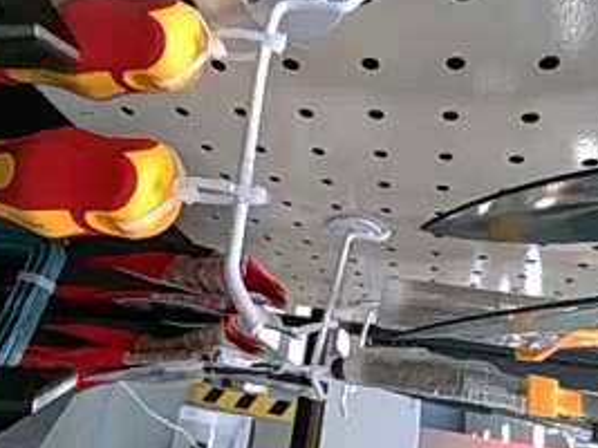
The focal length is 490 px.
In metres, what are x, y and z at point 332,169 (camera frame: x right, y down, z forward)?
(0.017, -0.027, 0.241)

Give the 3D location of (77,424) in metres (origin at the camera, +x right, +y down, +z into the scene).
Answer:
(-1.036, 0.939, 2.269)

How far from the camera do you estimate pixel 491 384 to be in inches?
9.33

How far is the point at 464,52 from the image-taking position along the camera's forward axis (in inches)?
6.21

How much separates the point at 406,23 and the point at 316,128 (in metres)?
0.069

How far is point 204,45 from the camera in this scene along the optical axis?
0.148m

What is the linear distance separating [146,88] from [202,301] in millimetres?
143

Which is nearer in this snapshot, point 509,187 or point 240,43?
point 240,43

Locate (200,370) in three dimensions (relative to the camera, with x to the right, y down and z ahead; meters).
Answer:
(-0.058, 0.087, 0.288)

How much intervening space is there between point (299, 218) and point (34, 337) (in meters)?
0.164

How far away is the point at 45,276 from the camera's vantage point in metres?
0.243

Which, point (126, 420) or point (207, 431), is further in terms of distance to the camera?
point (207, 431)

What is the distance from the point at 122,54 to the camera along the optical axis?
0.467 feet

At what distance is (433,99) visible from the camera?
0.181m

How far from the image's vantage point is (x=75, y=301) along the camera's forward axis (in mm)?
279

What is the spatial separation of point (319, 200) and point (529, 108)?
12.6 cm

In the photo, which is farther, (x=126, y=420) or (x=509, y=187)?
(x=126, y=420)

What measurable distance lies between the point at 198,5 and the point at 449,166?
128mm

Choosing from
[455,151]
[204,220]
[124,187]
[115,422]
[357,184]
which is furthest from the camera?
[115,422]

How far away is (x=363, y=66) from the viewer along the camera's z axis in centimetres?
17.2

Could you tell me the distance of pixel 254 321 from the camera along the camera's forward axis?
4.50 inches

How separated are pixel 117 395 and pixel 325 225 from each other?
2614 mm

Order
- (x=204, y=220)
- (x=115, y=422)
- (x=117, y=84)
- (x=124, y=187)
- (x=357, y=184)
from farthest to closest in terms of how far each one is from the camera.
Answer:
(x=115, y=422) > (x=204, y=220) > (x=357, y=184) > (x=117, y=84) > (x=124, y=187)
